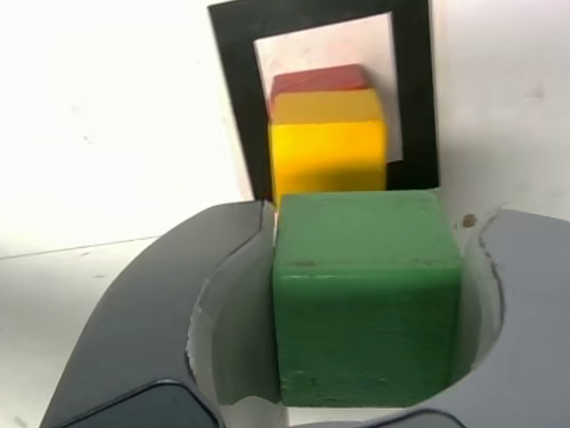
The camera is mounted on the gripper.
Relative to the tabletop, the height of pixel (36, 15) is 0.0 cm.
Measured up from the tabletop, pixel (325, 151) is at 8.2 cm.
